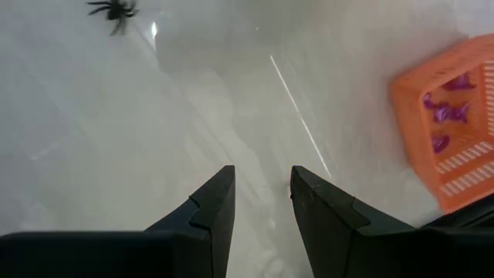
left/right distance from the fingertips to the orange basket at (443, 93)
Answer in centimetres. Roughly is fine.
I'd say 19 cm right.
left/right distance from the fingertips to the small black plastic spider
Answer in centimetres. Roughly is fine.
I'd say 11 cm left.
To aim straight at the orange basket, how far up or down in the gripper's frame should the gripper travel? Answer in centimetres. Roughly is fine.
Moving 1 cm up aligns it.
Along the hand's up/down axis, how far is the small black plastic spider from the gripper's pointing line? Answer in centimetres. Roughly is fine.
Go 8 cm up.
How far past the fingertips, in the pointing direction, is the orange basket? Answer in centimetres. Roughly is fine.
16 cm more.
How far ahead of your fingertips is the small black plastic spider, counting only the way the gripper faces? Answer in centimetres. Roughly is fine.
The small black plastic spider is 12 cm ahead.
